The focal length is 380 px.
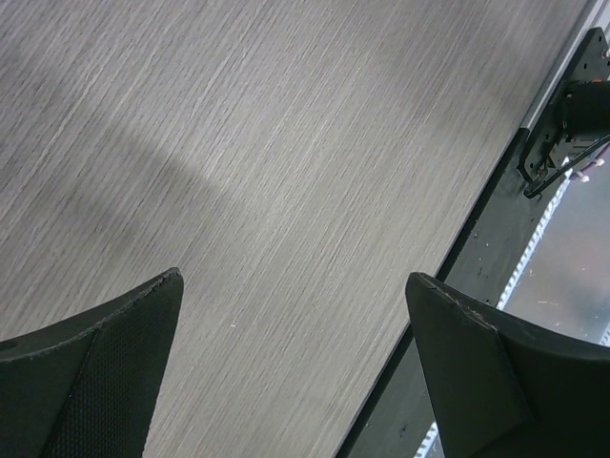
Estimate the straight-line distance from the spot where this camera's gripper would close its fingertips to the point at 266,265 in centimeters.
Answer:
13.5

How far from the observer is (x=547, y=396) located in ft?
0.217

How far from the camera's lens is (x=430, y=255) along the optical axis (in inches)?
14.78

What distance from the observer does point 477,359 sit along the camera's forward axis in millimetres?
91

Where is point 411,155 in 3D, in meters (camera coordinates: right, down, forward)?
(0.094, -0.068, 0.334)

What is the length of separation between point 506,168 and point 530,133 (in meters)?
0.050

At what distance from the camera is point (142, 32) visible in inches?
8.23

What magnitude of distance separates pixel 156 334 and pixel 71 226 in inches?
5.08

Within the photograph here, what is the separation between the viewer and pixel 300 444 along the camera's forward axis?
1.108 ft

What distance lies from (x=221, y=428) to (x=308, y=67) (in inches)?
11.03

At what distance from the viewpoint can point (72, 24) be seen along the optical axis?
19.2 cm

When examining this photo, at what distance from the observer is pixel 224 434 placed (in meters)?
0.292

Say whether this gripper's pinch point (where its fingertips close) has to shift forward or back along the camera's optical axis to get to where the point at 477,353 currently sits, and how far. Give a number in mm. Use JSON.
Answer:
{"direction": "back", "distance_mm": 58}

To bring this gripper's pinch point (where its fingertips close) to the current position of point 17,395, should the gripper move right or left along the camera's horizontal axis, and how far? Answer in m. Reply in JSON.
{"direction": "left", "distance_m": 0.044}

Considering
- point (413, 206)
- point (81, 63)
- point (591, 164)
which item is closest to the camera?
point (81, 63)

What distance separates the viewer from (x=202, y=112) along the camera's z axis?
235mm

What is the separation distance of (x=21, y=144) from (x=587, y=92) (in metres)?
0.513

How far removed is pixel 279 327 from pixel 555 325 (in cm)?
47.1

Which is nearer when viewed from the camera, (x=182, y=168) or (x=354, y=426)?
(x=182, y=168)

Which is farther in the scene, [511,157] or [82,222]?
[511,157]

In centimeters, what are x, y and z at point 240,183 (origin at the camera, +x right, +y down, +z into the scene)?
(-4.5, -3.3, 25.7)

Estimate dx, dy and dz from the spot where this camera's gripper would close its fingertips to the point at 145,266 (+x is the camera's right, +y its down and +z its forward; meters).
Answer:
(-0.098, 0.004, 0.087)

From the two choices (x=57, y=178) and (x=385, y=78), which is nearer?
(x=57, y=178)

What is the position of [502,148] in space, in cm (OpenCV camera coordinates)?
(21.3, -8.9, 40.2)

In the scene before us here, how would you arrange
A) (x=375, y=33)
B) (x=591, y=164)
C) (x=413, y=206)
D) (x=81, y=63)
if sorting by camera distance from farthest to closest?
(x=591, y=164), (x=413, y=206), (x=375, y=33), (x=81, y=63)

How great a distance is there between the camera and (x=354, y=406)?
363 mm

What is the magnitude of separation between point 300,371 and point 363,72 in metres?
0.250
